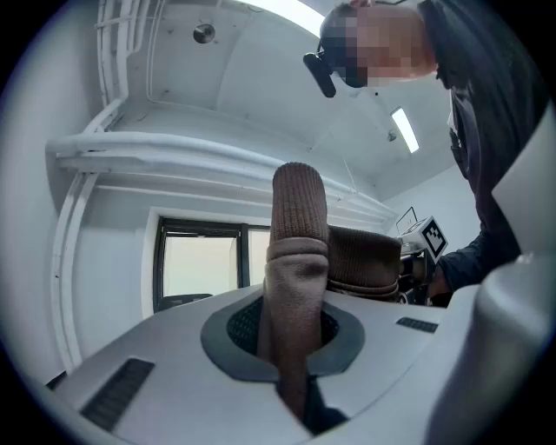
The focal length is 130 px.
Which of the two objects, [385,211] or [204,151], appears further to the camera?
[385,211]

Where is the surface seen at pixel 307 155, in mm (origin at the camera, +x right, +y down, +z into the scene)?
(504, -1122, 2066)

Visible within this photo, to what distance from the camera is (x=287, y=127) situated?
182.9cm

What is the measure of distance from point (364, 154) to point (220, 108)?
289.5 centimetres

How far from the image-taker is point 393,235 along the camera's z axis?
280.9 centimetres

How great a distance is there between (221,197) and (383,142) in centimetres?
322.1

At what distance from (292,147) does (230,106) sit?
1.102 meters

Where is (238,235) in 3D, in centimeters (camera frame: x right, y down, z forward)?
(-45.0, 16.0, 143.7)

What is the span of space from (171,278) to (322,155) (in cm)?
298.0

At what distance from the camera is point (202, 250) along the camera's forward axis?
1261 millimetres

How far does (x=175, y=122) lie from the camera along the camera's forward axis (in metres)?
1.091

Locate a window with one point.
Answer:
[204,270]

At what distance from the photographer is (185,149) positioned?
0.648 m

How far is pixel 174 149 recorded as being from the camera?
0.618 meters

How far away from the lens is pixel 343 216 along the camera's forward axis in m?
2.107

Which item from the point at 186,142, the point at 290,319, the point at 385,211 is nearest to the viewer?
the point at 290,319

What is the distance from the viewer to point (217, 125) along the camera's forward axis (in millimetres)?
1377

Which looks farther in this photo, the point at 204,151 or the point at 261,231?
the point at 261,231
